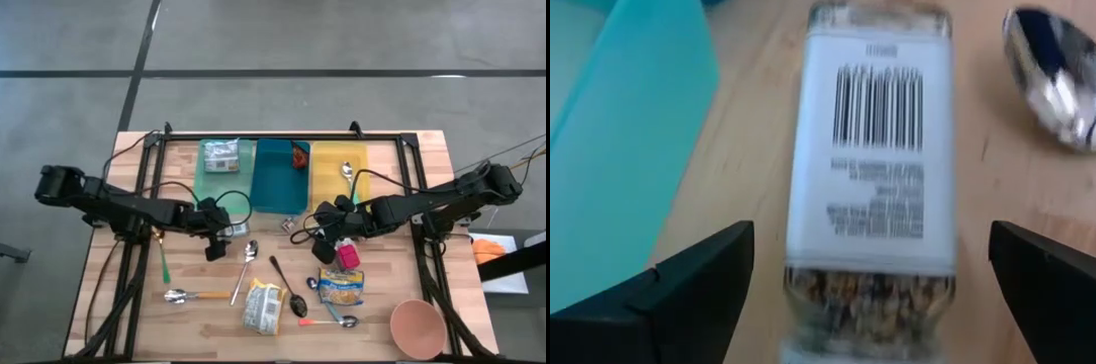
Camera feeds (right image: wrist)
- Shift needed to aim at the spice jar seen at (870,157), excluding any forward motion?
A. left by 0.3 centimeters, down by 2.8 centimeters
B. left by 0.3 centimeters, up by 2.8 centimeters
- B
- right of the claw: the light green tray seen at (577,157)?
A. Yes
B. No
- B
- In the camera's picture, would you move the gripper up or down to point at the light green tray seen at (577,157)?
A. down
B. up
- B
